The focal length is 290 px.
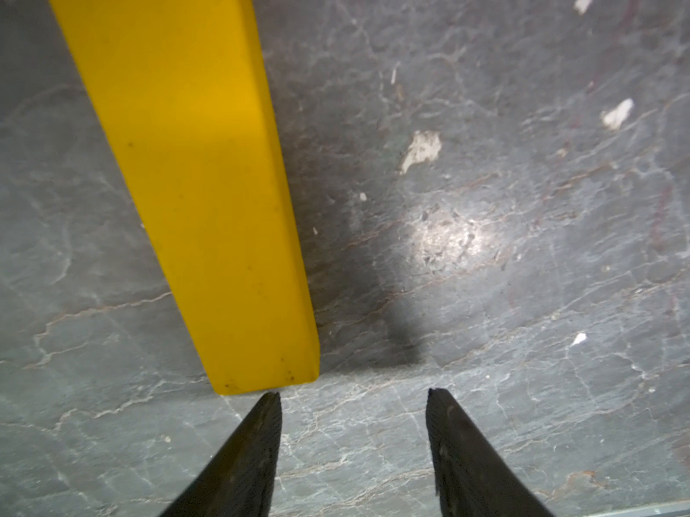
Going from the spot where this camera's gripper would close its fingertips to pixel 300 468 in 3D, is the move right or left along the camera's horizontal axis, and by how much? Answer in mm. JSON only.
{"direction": "left", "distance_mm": 22}

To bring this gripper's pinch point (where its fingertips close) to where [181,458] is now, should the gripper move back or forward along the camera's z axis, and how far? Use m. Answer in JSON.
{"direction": "forward", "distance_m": 0.021}

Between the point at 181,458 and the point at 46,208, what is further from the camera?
the point at 181,458

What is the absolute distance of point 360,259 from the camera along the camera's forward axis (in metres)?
0.085

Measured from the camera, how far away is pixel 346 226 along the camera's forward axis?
8.0 centimetres

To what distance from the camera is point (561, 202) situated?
80mm

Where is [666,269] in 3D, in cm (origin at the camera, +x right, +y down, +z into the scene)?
(10.7, 0.3, 9.2)

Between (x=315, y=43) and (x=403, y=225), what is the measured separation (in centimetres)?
4.6

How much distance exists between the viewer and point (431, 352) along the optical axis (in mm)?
102

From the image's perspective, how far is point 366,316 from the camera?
93 mm

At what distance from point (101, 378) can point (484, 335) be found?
0.128 m

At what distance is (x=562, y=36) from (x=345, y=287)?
3.11 inches

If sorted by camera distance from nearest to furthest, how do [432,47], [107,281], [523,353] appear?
1. [432,47]
2. [107,281]
3. [523,353]

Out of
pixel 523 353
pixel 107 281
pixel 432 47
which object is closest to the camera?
pixel 432 47

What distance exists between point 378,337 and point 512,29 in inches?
3.36

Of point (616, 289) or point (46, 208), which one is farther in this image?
point (616, 289)

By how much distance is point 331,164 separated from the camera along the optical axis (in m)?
0.073

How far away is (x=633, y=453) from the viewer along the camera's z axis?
0.136 meters

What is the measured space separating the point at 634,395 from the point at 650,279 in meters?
0.056

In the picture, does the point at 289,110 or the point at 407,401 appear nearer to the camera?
the point at 289,110

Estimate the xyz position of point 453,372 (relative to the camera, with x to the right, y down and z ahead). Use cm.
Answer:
(4.0, 3.9, 10.6)

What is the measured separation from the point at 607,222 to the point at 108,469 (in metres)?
0.193

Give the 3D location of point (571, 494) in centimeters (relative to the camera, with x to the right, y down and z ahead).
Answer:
(11.6, 11.3, 14.7)

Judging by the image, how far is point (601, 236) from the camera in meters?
0.086

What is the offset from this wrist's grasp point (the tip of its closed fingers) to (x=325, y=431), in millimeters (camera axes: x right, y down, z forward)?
(-11, 16, 19)

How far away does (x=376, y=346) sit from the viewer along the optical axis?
9.9 cm

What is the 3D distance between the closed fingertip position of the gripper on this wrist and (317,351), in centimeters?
2.6
